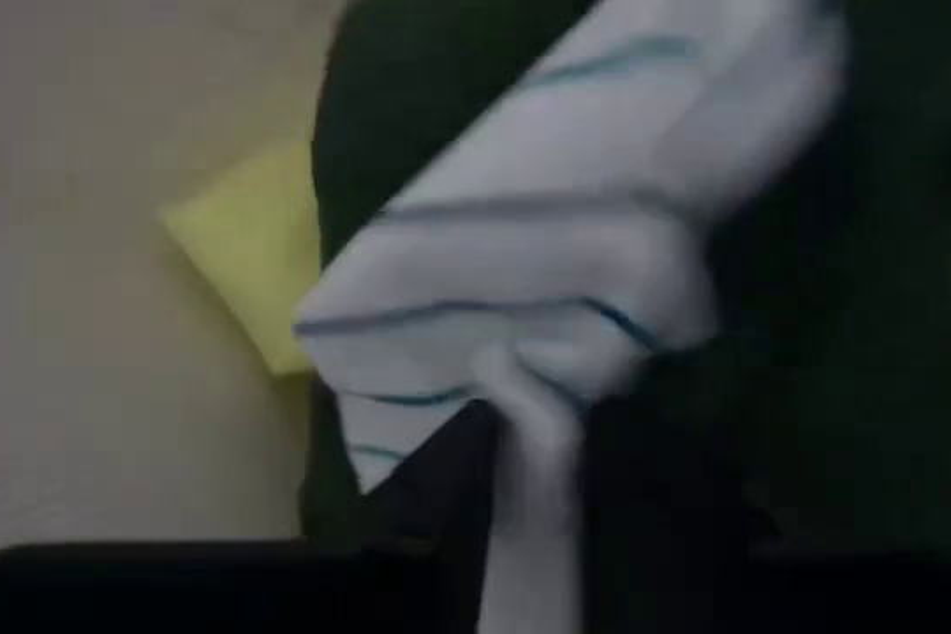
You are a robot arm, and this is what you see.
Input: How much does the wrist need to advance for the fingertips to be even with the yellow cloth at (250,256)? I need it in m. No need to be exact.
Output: 0.09m
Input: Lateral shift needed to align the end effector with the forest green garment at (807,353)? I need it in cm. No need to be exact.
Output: Right 5cm
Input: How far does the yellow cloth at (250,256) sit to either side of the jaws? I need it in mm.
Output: Left 90mm
